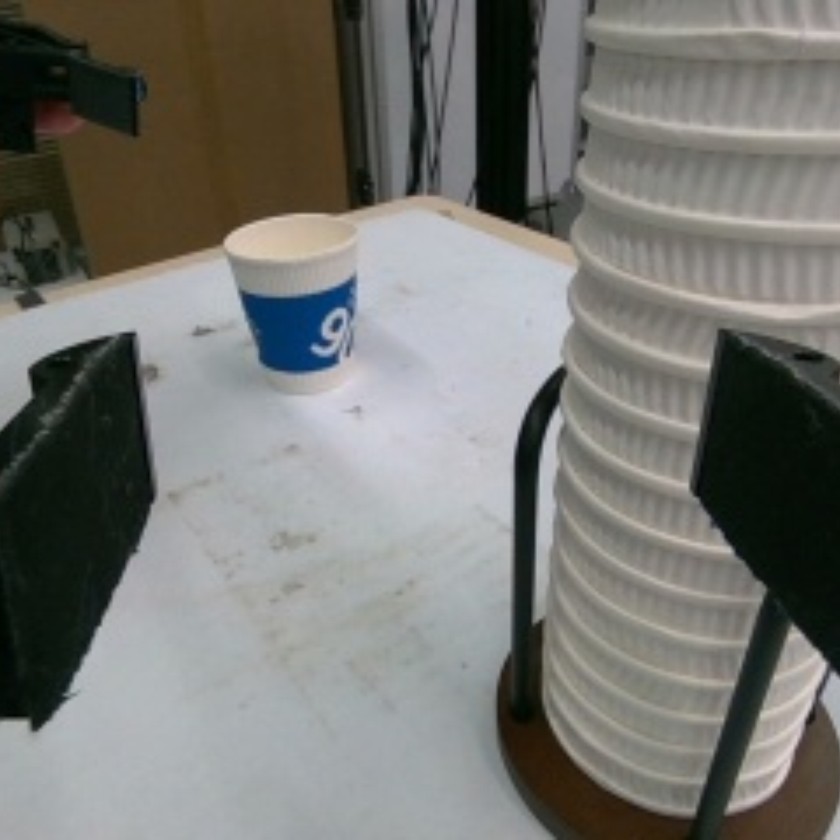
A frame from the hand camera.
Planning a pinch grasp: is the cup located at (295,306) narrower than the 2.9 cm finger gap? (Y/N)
N
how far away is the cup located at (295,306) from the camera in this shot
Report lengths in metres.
0.439
